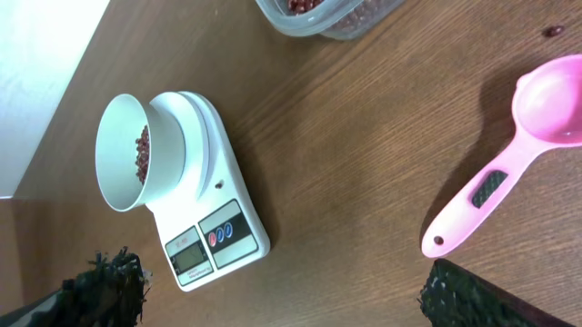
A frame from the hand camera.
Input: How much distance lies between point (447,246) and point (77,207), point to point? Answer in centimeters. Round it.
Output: approx. 66 centimeters
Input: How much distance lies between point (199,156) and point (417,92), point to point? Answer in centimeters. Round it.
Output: approx. 21 centimeters
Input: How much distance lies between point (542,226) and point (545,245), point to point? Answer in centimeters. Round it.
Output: approx. 1 centimeter
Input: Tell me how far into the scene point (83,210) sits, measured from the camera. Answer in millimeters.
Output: approx. 570 millimeters
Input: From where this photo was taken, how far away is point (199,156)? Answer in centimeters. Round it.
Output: approx. 30 centimeters
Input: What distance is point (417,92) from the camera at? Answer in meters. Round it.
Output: approx. 0.21 meters
